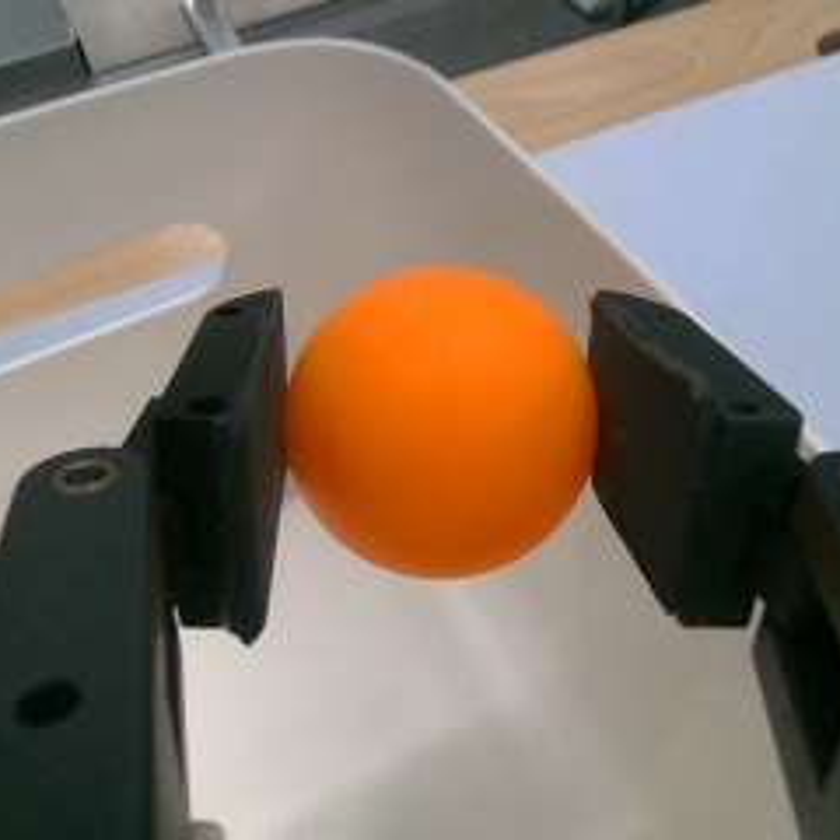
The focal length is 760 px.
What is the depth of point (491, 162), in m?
0.145
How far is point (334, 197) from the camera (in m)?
0.189
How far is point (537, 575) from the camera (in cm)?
22.3
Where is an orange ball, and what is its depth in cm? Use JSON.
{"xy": [442, 421], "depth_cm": 9.9}
